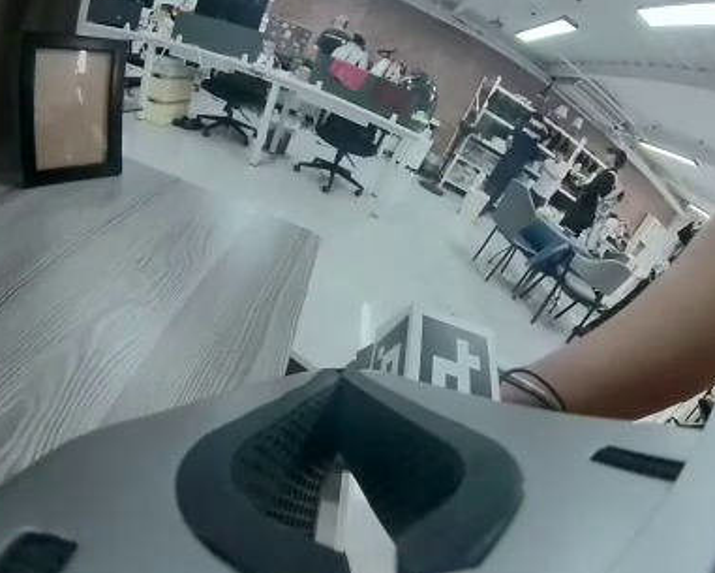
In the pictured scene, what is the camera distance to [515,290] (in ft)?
8.15

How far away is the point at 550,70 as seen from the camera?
3.32 metres

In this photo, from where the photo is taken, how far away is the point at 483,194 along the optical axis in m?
3.46

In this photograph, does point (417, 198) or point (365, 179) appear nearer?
point (365, 179)

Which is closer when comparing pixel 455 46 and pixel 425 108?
pixel 425 108

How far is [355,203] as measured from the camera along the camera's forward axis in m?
2.41

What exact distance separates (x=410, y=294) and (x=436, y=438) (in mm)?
1730

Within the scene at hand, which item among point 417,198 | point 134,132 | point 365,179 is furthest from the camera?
point 417,198

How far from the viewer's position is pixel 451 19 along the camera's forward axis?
3.06 metres

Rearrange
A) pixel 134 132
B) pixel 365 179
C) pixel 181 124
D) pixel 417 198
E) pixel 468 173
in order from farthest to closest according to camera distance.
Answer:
pixel 468 173 → pixel 417 198 → pixel 365 179 → pixel 181 124 → pixel 134 132

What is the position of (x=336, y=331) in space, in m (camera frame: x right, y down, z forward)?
(-0.092, 0.207, 1.297)

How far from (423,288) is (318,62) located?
1760 mm

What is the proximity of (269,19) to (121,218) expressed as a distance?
2.31m

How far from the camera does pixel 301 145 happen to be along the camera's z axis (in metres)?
2.99

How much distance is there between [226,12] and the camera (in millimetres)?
1329

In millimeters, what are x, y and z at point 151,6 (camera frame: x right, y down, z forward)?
(-1774, -2323, 1289)

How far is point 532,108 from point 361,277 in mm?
4210

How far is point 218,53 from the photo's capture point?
1.52 m

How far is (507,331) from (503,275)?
0.93 m

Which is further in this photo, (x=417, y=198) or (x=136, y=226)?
(x=417, y=198)

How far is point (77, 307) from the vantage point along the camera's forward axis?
0.14 meters

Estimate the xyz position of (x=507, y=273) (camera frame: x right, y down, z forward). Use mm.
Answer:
(1555, -94, 2793)

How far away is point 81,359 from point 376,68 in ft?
7.52
